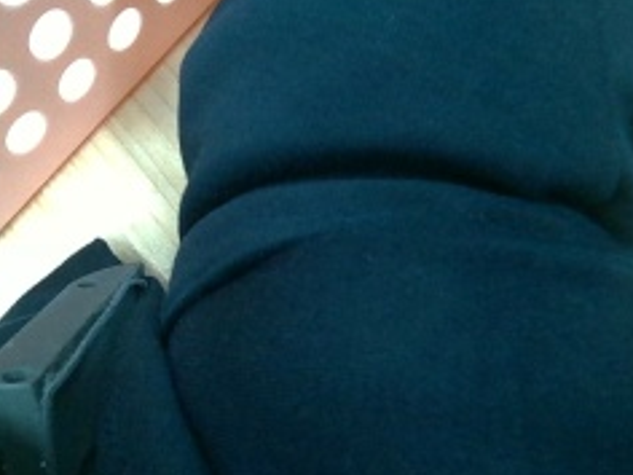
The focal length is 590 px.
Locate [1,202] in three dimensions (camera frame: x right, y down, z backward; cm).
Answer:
(-6.9, -0.8, -12.6)

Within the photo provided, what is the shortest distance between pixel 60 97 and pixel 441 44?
90mm

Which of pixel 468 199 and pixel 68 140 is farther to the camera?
pixel 68 140

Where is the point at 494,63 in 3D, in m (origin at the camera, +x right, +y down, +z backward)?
(0.018, -0.018, -0.061)

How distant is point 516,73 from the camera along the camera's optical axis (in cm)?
6.1

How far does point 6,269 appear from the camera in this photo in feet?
0.438

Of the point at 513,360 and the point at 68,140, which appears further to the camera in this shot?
the point at 68,140

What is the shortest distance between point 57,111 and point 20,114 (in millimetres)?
11

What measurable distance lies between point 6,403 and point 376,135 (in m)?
0.049

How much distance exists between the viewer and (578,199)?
0.061 metres

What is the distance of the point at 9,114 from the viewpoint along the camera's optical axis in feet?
0.363

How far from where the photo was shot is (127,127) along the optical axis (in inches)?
5.72

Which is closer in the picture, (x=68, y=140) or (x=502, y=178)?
(x=502, y=178)

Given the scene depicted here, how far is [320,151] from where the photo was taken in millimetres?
63

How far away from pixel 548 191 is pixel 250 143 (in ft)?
0.107

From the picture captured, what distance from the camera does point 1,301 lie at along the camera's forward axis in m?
0.132

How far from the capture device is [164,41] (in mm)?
144

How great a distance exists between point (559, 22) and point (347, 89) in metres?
0.023

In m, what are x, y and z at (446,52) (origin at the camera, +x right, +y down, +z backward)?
(0.014, -0.019, -0.062)

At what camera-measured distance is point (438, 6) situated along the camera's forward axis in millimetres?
63
